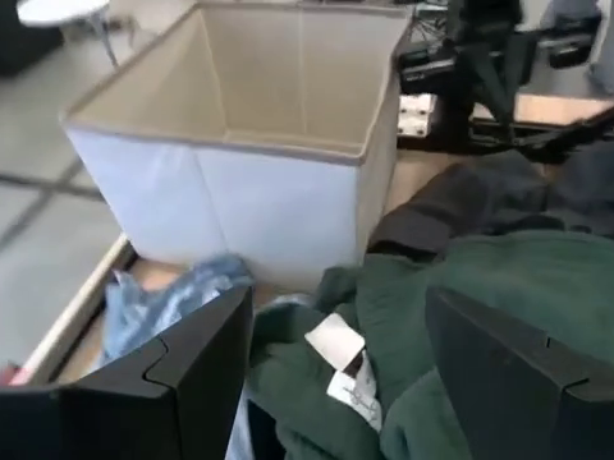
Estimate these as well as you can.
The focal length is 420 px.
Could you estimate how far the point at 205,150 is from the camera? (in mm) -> 340 mm
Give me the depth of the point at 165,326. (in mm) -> 393 mm
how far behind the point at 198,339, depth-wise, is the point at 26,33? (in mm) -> 2740 mm
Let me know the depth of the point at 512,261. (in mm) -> 306 mm
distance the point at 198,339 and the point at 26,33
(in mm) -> 3600 mm
